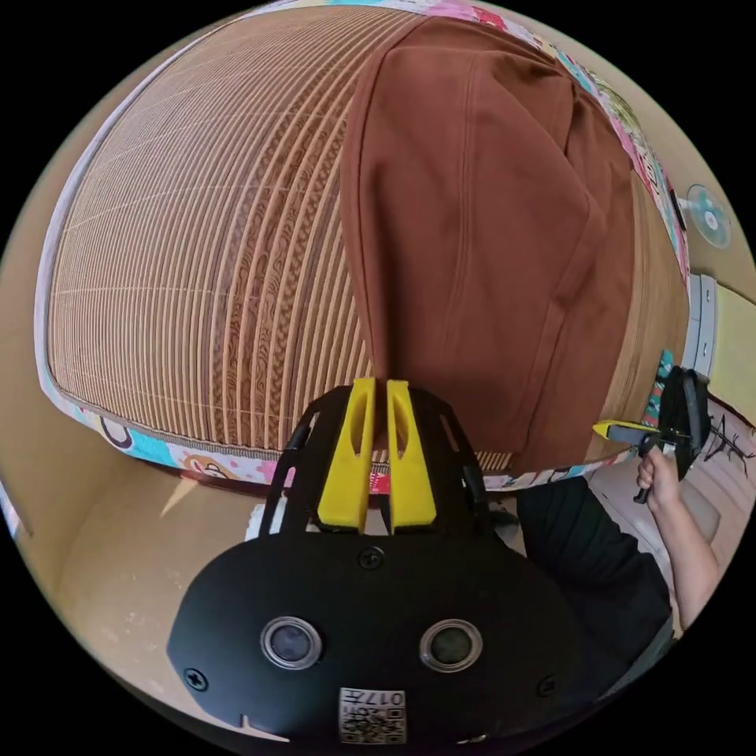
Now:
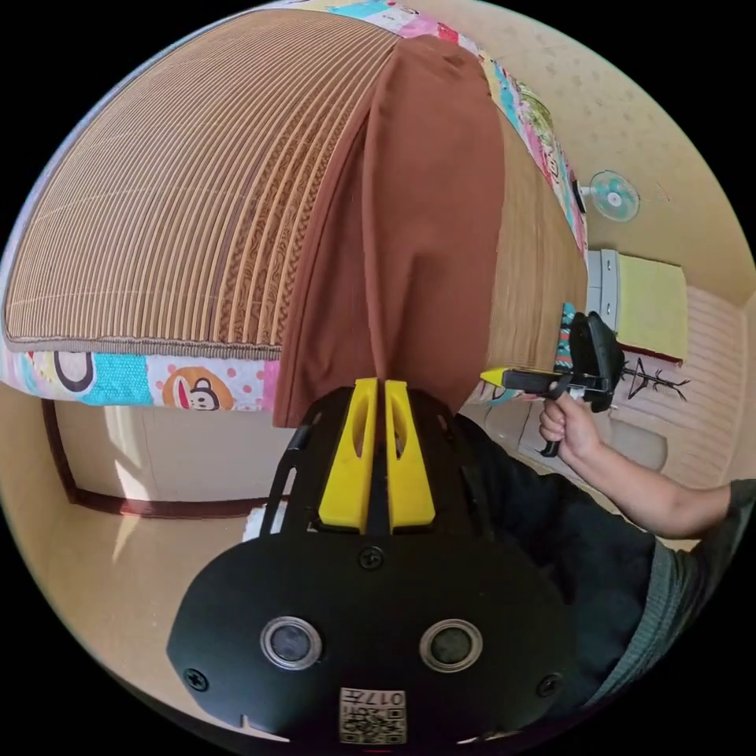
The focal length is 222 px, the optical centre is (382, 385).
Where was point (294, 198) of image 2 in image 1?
[271, 280]
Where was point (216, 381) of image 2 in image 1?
[223, 467]
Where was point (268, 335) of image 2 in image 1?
[262, 440]
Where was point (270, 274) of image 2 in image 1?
[255, 383]
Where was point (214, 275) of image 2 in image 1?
[202, 383]
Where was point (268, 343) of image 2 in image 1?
[263, 447]
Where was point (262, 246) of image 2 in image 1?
[241, 351]
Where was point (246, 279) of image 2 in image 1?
[232, 389]
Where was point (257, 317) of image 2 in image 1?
[249, 425]
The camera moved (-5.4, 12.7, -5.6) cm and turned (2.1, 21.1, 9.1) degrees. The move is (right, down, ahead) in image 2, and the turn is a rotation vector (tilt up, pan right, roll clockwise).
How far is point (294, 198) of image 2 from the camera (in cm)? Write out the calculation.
Same point in image 1: (271, 280)
Lens distortion: too large to triangulate
Depth by eye ≈ 16.0 cm
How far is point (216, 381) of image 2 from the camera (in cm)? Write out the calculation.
Same point in image 1: (223, 467)
Lens distortion: too large to triangulate
Depth by eye ≈ 17.3 cm
